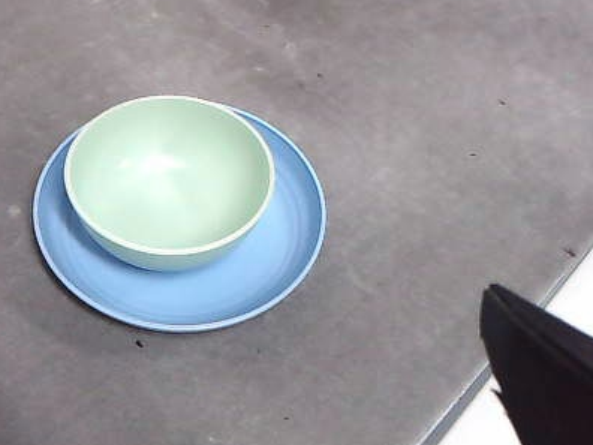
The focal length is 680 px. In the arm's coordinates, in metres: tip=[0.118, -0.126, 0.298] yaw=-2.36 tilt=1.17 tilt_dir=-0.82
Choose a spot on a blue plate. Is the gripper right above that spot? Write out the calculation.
Blue plate: at (226, 292)
Going straight down, the gripper lands: below the image
Offset right in the image ≈ 0.012 m
Offset up in the image ≈ 0.188 m
Image right, in the arm's axes = (cos(yaw), sin(yaw)) = (cos(-2.36), sin(-2.36)) = (-0.710, -0.704)
Image up, in the arm's axes = (-sin(yaw), cos(yaw)) = (0.704, -0.710)
Move = offset right × image right + offset up × image up = 0.012 × (-0.710, -0.704) + 0.188 × (0.704, -0.710) = (0.124, -0.142) m
Target = tip + move = (0.118, -0.126) + (0.124, -0.142) = (0.242, -0.268) m
Length of the move = √(0.124² + (-0.142)²) = 0.189 m
Lined up (within 0.02 m)? 0.189 ≥ 0.02, so no
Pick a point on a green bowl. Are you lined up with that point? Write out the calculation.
Green bowl: at (169, 174)
Going straight down, the gripper lands: below the image
Offset right in the image ≈ -0.032 m
Offset up in the image ≈ 0.287 m
Image right, in the arm's axes = (cos(yaw), sin(yaw)) = (cos(-2.36), sin(-2.36)) = (-0.710, -0.704)
Image up, in the arm's axes = (-sin(yaw), cos(yaw)) = (0.704, -0.710)
Move = offset right × image right + offset up × image up = -0.032 × (-0.710, -0.704) + 0.287 × (0.704, -0.710) = (0.225, -0.181) m
Target = tip + move = (0.118, -0.126) + (0.225, -0.181) = (0.343, -0.307) m
Length of the move = √(0.225² + (-0.181)²) = 0.289 m
Lined up (within 0.02 m)? 0.289 ≥ 0.02, so no
